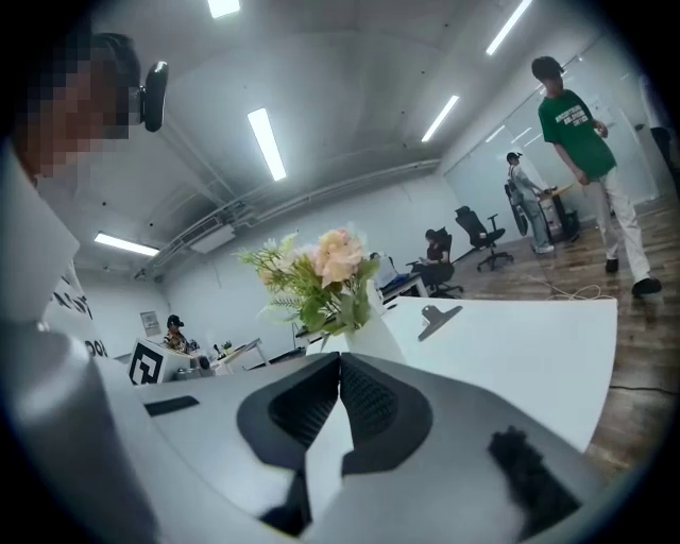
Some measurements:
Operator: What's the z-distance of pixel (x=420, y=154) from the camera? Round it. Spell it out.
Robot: Three hundred eighty-six centimetres.
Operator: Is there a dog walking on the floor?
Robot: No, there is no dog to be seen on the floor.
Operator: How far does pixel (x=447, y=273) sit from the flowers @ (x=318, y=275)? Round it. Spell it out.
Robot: Two hundred fifty-two centimetres.
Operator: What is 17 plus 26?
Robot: 17 plus 26 is 43.
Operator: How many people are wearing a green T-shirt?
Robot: One person is wearing a green T-shirt.
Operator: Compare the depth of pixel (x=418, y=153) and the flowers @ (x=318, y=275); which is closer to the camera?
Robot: The flowers @ (x=318, y=275).
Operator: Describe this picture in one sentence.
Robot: A gripper's dark jaws point toward a white table holding a bunch of flowers and a clip, in a bright office-like room with several people around.
